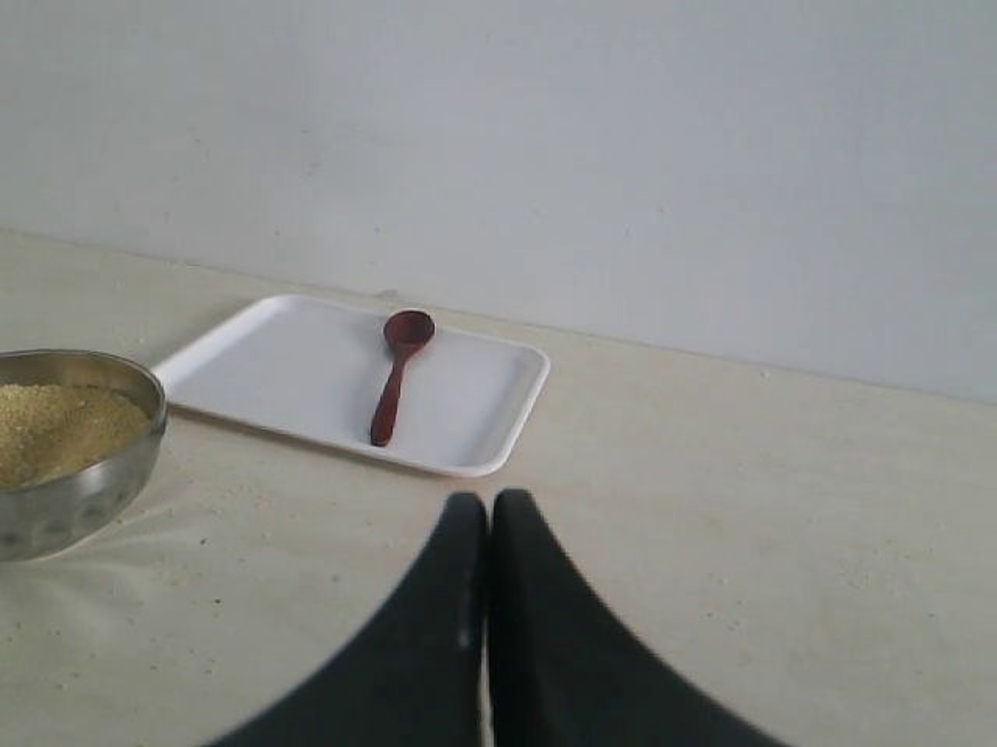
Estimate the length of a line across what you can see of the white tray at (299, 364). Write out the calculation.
Physical span ≈ 26.4 cm
Edge pixels: (191, 342), (525, 419)
Span in pixels = sqrt((525 - 191)^2 + (419 - 342)^2) = 343 px
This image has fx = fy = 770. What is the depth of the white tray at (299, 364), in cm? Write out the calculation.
Distance from the camera = focal length * physical span / span in pixels = 770 * 26.4 / 343 = 59.3 cm
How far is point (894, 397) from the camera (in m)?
0.654
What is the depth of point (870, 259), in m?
0.621
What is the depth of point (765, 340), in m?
0.672
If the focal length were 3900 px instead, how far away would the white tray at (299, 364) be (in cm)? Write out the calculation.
Distance from the camera = focal length * physical span / span in pixels = 3900 * 26.4 / 343 = 300.2 cm
